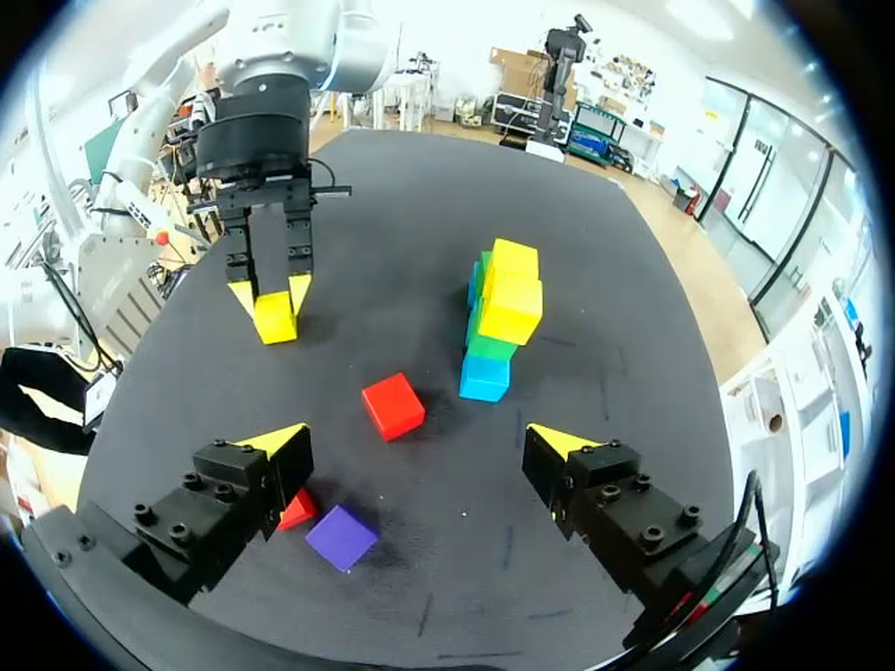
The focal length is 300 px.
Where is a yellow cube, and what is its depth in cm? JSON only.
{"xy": [513, 306], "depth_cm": 15.4}
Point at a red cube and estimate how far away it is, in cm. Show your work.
Location: (396, 411)
Endpoints: (371, 417), (415, 395)
Apparent size = sqrt((415 - 371)^2 + (417 - 395)^2) = 49 px
Real size: about 3.0 cm
Depth = focal length * real size / apparent size = 300 * 3.0 / 49 = 18.4 cm
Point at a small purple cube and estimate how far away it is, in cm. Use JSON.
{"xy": [340, 538], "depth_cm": 12.3}
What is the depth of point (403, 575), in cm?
13.4
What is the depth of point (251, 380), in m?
0.206
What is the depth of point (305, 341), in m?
0.232
